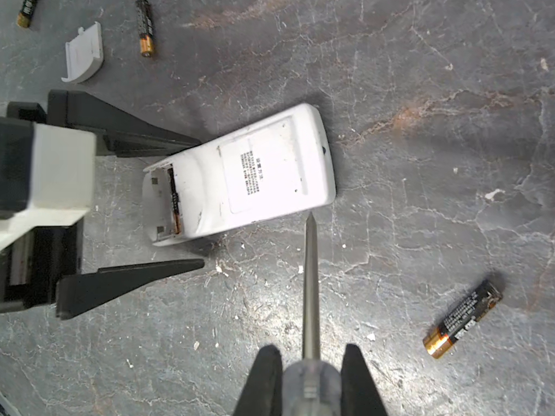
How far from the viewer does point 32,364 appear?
1.302 ft

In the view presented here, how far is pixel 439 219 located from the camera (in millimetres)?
181

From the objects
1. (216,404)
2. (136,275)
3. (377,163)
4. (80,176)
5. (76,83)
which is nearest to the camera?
(80,176)

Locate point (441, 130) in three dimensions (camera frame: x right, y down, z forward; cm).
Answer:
(8.4, -3.7, 17.7)

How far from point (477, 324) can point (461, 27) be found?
0.448 feet

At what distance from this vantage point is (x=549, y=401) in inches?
6.32

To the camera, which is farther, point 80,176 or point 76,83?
point 76,83

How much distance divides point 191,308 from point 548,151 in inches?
9.35

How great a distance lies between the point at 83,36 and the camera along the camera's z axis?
0.339 m

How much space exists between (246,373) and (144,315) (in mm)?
100

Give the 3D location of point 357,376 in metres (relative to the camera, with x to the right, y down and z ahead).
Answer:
(0.017, 0.032, 0.079)

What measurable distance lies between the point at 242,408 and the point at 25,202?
0.351 ft

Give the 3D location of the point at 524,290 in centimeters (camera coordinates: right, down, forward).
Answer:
(11.3, 3.5, 16.2)

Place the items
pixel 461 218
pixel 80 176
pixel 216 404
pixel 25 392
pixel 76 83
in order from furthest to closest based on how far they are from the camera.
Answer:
pixel 25 392 > pixel 76 83 > pixel 216 404 > pixel 461 218 > pixel 80 176

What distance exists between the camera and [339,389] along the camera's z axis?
8.3cm

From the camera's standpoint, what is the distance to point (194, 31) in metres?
0.267

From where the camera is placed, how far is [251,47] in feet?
0.785

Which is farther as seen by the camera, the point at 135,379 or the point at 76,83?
the point at 76,83

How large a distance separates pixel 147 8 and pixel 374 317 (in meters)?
0.271

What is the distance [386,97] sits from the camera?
0.191 meters

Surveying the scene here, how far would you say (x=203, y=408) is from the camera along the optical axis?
0.275 meters

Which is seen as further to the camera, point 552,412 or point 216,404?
point 216,404

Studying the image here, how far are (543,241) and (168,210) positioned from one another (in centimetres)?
22.2
